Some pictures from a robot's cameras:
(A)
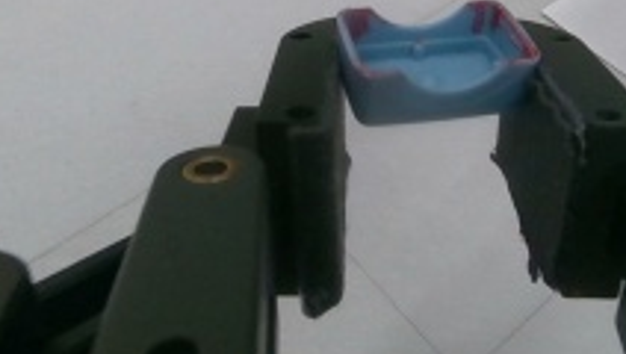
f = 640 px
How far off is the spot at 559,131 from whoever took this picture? about 7.5 centimetres
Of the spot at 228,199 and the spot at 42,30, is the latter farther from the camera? yep
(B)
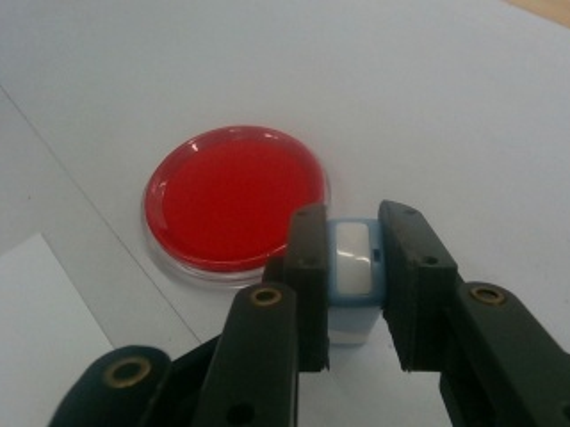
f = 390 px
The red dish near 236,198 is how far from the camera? about 16.8 centimetres
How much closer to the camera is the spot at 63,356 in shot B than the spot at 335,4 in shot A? 6.9 centimetres
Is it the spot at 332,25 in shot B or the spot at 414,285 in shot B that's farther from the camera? the spot at 332,25 in shot B
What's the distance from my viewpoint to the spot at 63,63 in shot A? about 20.9 centimetres
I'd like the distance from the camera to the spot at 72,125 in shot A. about 19.6 centimetres
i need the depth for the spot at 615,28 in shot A about 20.4 centimetres
